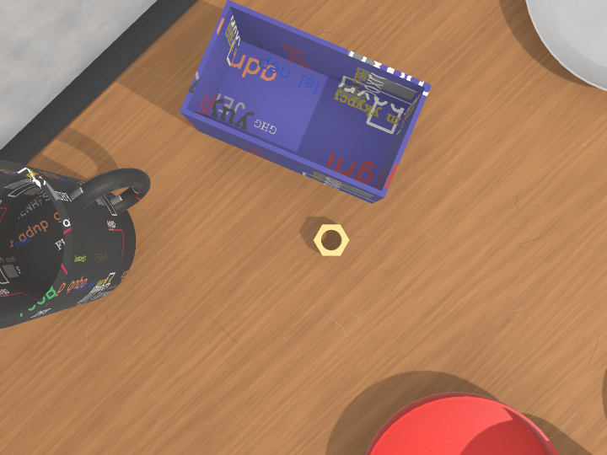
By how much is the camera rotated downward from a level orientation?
89 degrees.
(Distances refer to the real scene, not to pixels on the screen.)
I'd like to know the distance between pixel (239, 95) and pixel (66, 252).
6 inches.
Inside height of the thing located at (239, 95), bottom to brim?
2 inches.
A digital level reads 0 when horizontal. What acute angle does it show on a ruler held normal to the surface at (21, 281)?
1 degree.
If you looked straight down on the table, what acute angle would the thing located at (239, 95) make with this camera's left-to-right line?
23 degrees.
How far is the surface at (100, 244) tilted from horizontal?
90 degrees.
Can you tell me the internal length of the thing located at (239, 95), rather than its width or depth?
5 inches.
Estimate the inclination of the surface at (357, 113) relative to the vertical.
90 degrees.
